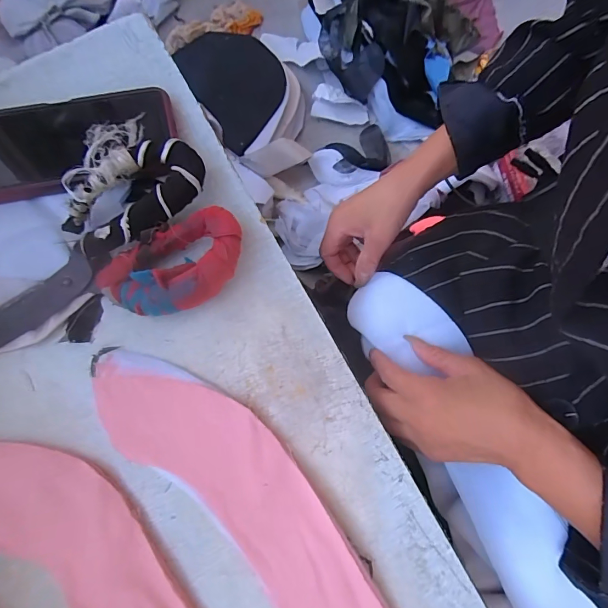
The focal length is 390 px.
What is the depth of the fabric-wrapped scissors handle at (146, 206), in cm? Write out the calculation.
Edges: (81, 252), (194, 149)
True span ≈ 11.7 cm
Apparent span = sqrt((194 - 81)^2 + (252 - 149)^2) = 153 px
Distance from the camera = focal length * true span / apparent span = 390 * 11.7 / 153 = 29.8 cm
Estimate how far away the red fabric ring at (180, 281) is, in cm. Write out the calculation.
Edges: (102, 293), (240, 227)
True span ≈ 11.6 cm
Apparent span = sqrt((240 - 102)^2 + (293 - 227)^2) = 153 px
Distance from the camera = focal length * true span / apparent span = 390 * 11.6 / 153 = 29.6 cm
